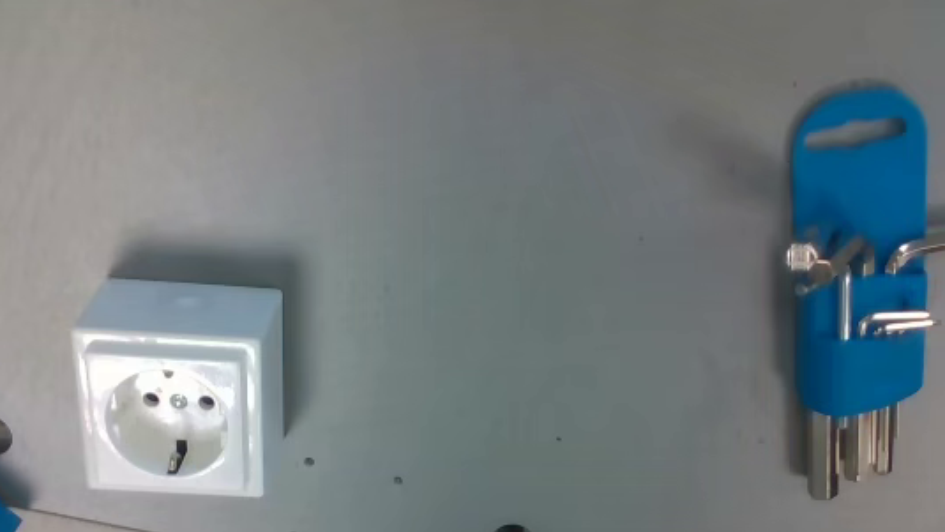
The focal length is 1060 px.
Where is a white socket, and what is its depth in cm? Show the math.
Location: (177, 361)
Edge pixels: (172, 490), (182, 284)
Span in pixels = sqrt((182 - 172)^2 + (490 - 284)^2) = 206 px
True span: about 7.3 cm
Depth = focal length * true span / span in pixels = 1060 * 7.3 / 206 = 37.6 cm
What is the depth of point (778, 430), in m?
0.41
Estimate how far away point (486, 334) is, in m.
0.40
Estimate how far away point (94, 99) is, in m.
0.36
